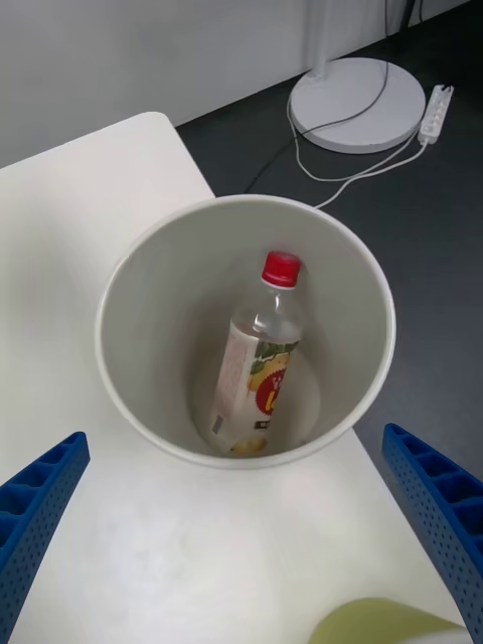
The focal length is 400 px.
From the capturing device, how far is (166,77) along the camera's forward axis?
1.615m

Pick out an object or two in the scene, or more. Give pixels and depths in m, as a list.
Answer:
- gray bin (152,302): 0.351 m
- bottle (258,373): 0.363 m

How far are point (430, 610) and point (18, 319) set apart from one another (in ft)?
1.981

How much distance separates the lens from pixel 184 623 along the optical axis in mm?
391

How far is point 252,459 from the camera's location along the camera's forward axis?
0.234 metres

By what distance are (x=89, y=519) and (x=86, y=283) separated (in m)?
0.318

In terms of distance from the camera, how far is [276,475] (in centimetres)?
44.4

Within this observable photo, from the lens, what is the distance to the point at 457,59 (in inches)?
74.48

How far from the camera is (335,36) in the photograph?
6.048ft

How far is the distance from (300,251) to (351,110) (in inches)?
66.15

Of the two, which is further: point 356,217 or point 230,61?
point 230,61

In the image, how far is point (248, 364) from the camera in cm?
36.0

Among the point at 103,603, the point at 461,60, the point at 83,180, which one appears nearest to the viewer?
the point at 103,603

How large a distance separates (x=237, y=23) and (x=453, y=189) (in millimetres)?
1085

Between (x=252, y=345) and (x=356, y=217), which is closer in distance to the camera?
(x=252, y=345)

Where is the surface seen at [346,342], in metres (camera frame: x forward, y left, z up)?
(0.360, -0.099, -0.016)

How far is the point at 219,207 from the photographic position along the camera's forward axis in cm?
32.1

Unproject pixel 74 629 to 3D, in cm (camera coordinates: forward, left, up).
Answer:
(39.6, 16.5, -30.9)
